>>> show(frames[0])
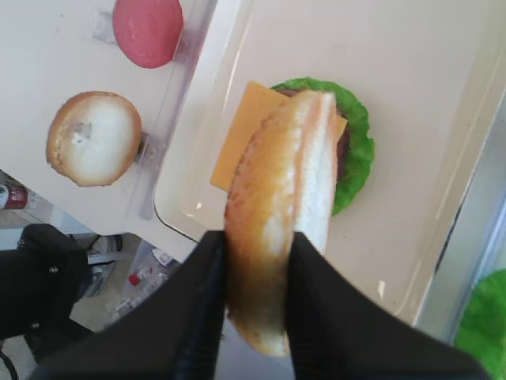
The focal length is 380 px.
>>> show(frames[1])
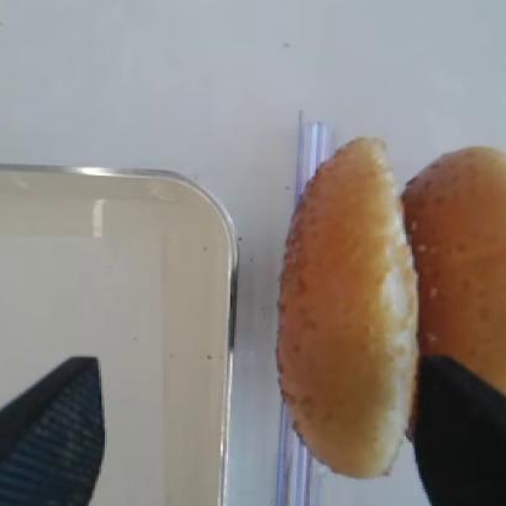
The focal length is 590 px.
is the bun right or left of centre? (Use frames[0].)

left

